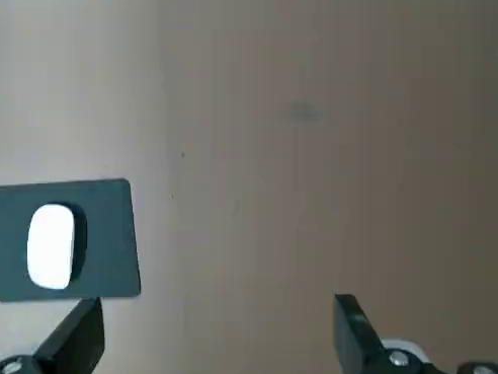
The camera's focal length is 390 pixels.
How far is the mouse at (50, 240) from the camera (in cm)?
51.5
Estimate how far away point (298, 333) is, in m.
0.524
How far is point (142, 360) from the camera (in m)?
0.540
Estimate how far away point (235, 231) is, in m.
0.517
